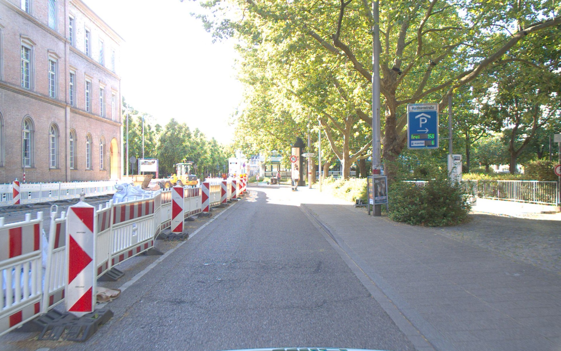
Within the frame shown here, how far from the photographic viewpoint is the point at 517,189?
2150 cm

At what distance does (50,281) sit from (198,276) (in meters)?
2.68

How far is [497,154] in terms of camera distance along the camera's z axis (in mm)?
54180

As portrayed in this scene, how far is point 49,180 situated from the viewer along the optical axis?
29223 millimetres

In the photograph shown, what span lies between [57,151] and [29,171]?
4.24m

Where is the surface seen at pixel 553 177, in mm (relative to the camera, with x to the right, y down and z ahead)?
(11373, 192, 19998)

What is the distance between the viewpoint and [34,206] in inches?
945

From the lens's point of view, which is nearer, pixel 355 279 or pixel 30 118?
pixel 355 279

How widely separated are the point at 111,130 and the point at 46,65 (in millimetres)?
13013

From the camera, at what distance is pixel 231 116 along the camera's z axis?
51691 millimetres

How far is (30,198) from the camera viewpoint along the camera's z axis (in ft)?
74.8

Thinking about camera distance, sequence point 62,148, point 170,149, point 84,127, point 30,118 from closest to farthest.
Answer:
point 30,118 < point 62,148 < point 84,127 < point 170,149

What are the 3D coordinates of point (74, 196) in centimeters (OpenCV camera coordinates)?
(-1250, 134, 2797)

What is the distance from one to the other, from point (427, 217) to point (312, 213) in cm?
572

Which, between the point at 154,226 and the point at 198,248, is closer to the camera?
the point at 154,226

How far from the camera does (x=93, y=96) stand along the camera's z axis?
3750 centimetres

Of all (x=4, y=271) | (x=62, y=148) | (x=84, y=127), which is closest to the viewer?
(x=4, y=271)

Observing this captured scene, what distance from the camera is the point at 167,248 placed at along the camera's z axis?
1000cm

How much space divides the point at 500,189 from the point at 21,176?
25.4m

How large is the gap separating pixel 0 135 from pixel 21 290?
77.8 feet

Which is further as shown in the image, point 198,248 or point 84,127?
point 84,127

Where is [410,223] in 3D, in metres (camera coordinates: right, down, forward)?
(3.50, 1.36, 13.20)

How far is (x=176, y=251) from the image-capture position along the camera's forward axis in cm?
957
